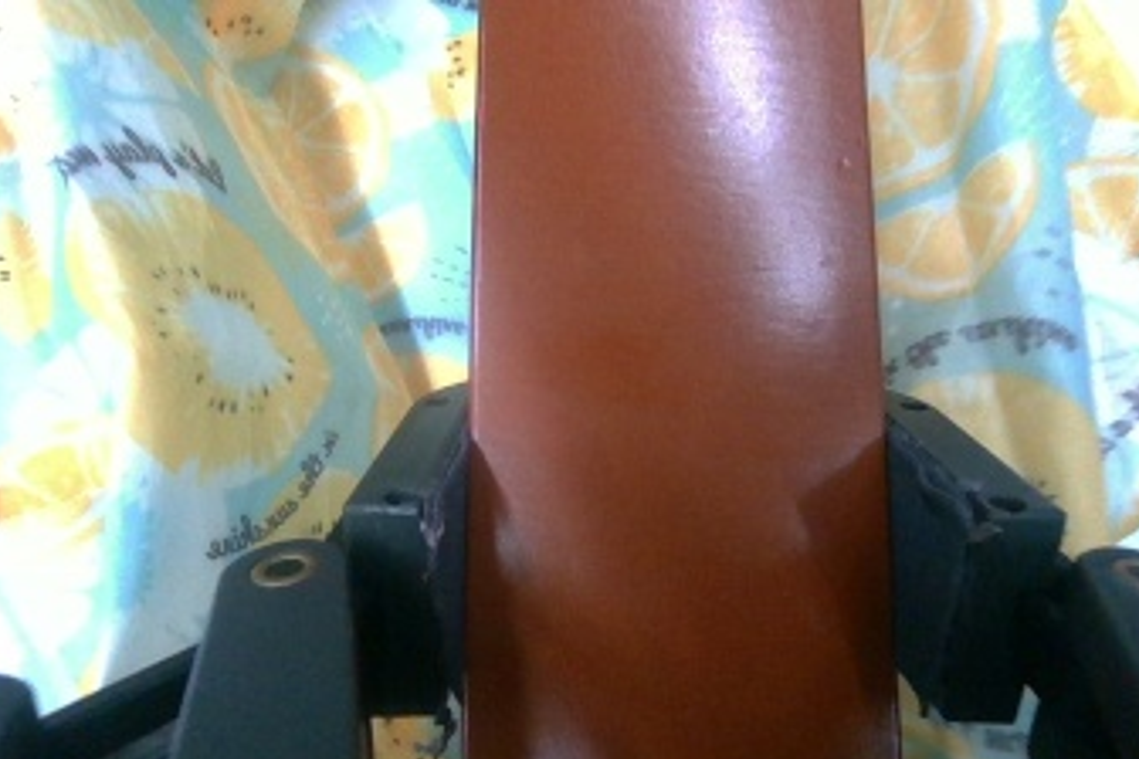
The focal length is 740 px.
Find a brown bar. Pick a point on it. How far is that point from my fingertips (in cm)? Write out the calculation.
Where the fingertips would meet: at (650, 448), depth ≈ 11.2 cm
Brown bar: at (679, 625), depth ≈ 7.7 cm
Forward = object depth - fingertip depth = 7.7 - 11.2 = -3.5 cm
Right of the fingertips ≈ 0.0 cm
Down from the fingertips ≈ 1.6 cm
Total distance = √(forward² + right² + down²) = √((-3.5)² + 0.0² + 1.6²) = 3.8 cm
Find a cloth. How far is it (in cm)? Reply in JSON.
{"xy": [177, 303], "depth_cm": 10.6}
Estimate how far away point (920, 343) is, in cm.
12.9
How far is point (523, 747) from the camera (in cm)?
7.7
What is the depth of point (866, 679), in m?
0.076
